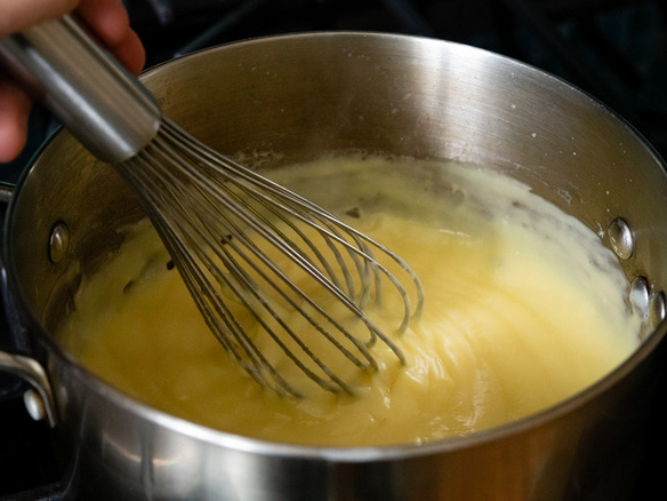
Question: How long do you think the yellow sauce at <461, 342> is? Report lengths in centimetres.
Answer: 20.1 centimetres

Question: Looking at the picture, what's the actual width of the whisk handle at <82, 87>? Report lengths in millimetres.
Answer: 21 millimetres

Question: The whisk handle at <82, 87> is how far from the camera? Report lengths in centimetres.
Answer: 34.8 centimetres

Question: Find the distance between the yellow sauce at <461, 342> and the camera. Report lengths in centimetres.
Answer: 47.0 centimetres

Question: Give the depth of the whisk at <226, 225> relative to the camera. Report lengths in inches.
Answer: 16.2 inches

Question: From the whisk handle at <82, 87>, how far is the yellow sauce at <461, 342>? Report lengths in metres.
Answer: 0.182 metres

